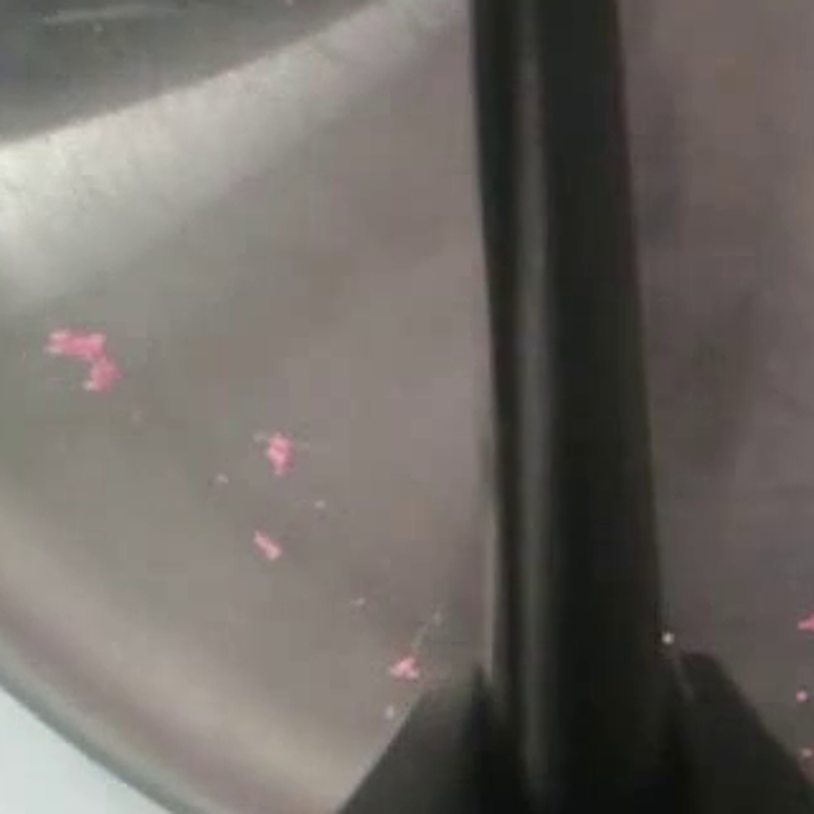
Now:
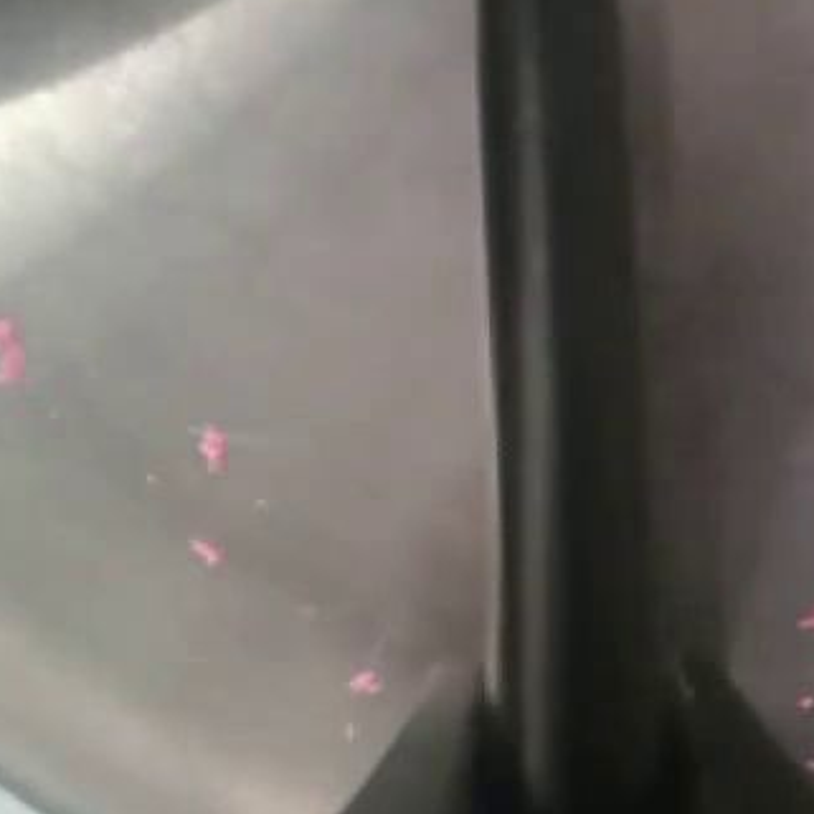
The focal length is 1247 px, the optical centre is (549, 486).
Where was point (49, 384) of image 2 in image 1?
[133, 392]
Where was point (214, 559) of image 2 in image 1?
[275, 553]
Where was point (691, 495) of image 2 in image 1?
[704, 508]
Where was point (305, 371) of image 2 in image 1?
[365, 387]
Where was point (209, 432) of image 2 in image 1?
[276, 439]
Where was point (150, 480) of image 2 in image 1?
[220, 481]
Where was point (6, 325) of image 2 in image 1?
[98, 339]
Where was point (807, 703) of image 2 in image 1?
[802, 697]
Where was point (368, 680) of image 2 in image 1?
[409, 667]
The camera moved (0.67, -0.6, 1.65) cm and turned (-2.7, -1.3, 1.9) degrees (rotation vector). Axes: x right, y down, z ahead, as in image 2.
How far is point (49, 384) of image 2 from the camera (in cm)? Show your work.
Match in image 1: (133, 392)
Lens distortion: small
Corrected for the turn = (133, 392) rotated by (2.7, 1.3, -1.9) degrees = (159, 347)
Shift in x = 159 - 49 = 110 px
Pixels from centre = 159 - 549 = -390 px
Depth = (focal length * move right - pixels from centre * move ahead) / shift = (1247 * 0.67 - (-390) * 1.65) / 110 = (835.49 - (-643.5)) / 110 = 1478.99 / 110 = 13.4 cm
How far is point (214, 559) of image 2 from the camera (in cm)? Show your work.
Match in image 1: (275, 553)
Lens distortion: small
Corrected for the turn = (275, 553) rotated by (2.7, 1.3, -1.9) degrees = (306, 503)
Shift in x = 306 - 214 = 92 px
Pixels from centre = 306 - 549 = -243 px
Depth = (focal length * move right - pixels from centre * move ahead) / shift = (1247 * 0.67 - (-243) * 1.65) / 92 = (835.49 - (-400.95)) / 92 = 1236.44 / 92 = 13.4 cm
